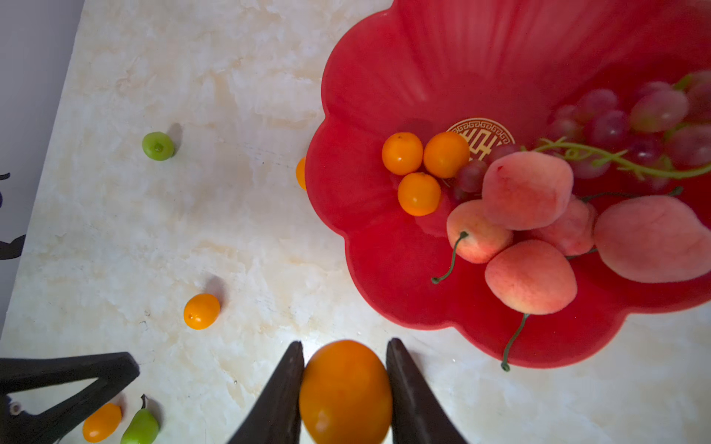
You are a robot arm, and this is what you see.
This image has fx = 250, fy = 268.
Question: If someone denied that the orange fruit near column 346, row 395 is nearer the camera than the orange ball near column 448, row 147, would they be wrong or right?
Answer: Wrong.

Question: With fake shallow focus locked on the nearest part of the scene, which of the orange fruit near column 346, row 395 or the orange ball would look softer?
Answer: The orange ball.

Question: In the camera image, does the orange ball fail to be on the gripper's right?
Answer: No.

